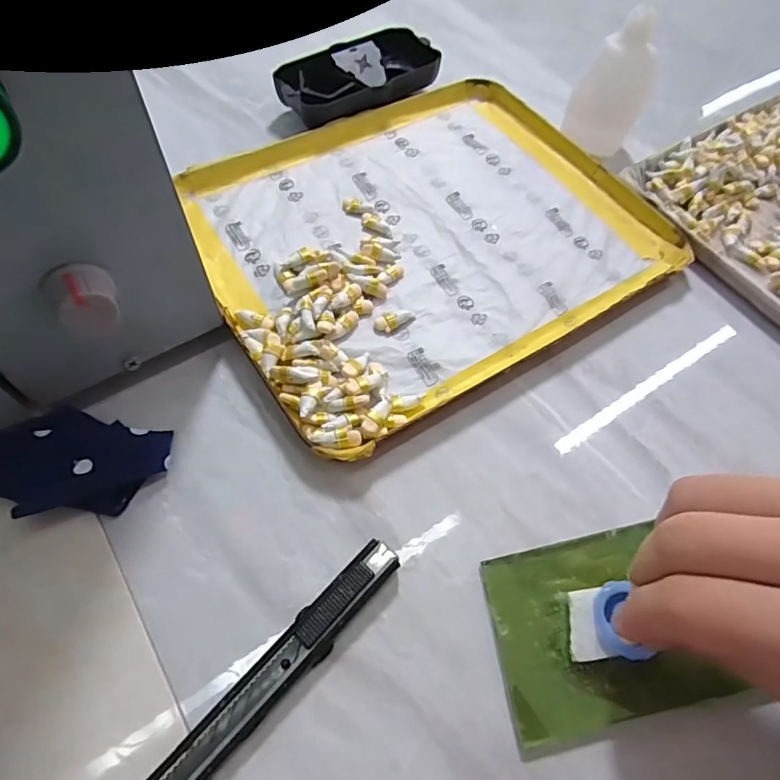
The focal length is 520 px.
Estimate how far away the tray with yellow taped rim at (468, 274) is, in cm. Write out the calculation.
Edges: (290, 423), (655, 208)
True size ≈ 24.4 cm
Apparent size = √((655 − 290)² + (423 − 208)²) = 424 px
Depth = focal length × true size / apparent size = 520 × 24.4 / 424 = 29.9 cm
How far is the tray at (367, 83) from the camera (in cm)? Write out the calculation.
Edges: (279, 101), (437, 49)
True size ≈ 11.3 cm
Apparent size = √((437 − 279)² + (101 − 49)²) = 166 px
Depth = focal length × true size / apparent size = 520 × 11.3 / 166 = 35.4 cm
